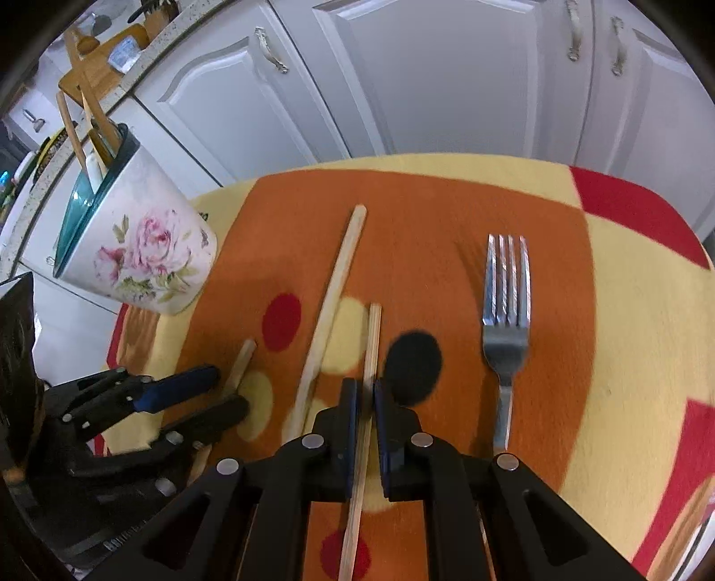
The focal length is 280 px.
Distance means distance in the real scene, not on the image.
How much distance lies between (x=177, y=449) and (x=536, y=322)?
6.92 inches

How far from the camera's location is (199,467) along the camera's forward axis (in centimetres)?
14.2

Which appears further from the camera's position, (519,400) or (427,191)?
(427,191)

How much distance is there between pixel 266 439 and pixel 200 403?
6.2 cm

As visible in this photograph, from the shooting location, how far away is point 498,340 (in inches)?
4.54

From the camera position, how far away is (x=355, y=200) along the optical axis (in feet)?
0.564

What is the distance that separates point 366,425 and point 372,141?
51.6 cm

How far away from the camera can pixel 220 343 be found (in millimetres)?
169

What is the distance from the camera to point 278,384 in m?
0.145

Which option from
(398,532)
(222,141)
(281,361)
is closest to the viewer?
(398,532)

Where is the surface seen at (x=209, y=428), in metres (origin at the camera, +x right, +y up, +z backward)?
(-0.075, -0.056, -0.114)

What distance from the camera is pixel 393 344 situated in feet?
0.435

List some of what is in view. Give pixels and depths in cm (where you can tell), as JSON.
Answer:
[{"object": "metal fork", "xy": [505, 322], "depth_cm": 11.7}, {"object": "table", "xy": [626, 340]}, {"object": "longer wooden stick", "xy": [333, 304], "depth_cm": 14.8}, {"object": "thin wooden chopstick", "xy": [372, 340], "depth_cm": 13.4}]

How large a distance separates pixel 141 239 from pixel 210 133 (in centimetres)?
58.2

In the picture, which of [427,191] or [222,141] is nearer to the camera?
[427,191]

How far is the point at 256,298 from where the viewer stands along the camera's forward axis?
171mm

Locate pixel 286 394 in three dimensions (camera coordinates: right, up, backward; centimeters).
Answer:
(-4.0, -4.2, -14.1)

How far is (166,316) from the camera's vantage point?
205 millimetres
